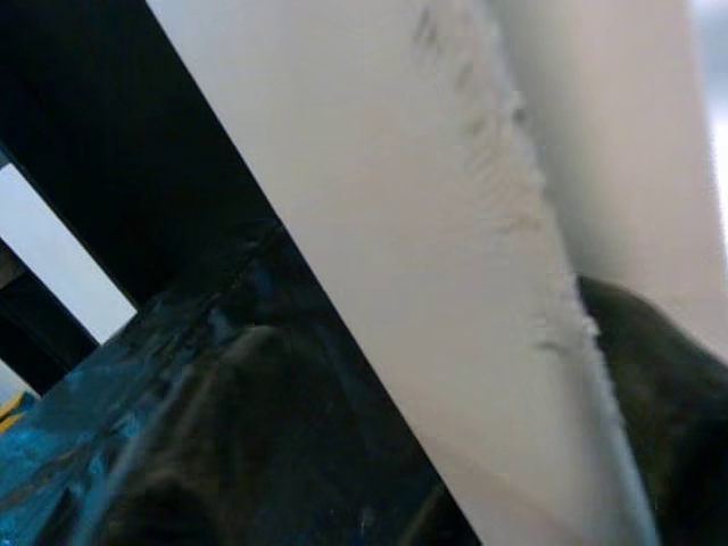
> Find the depth of point <497, 96>. Answer in m. Leave out the unit.
0.071
> What distance separates point <350, 34> from the camera in m? Leave out the unit.
0.072
> Estimate, in the real 3D scene, the distance from point <484, 118> to point <520, 192>. Answer in m. Leave out the unit.
0.013
> What's the camera depth reading for point <484, 118> in m? Leave out the unit.
0.073
> Measure how far point <472, 96> and point <443, 104> are from each other. Answer in m. Leave out the unit.
0.005
> Find the distance between point <491, 214> and point <350, 34>. Answer in m. Leave out the unit.
0.037
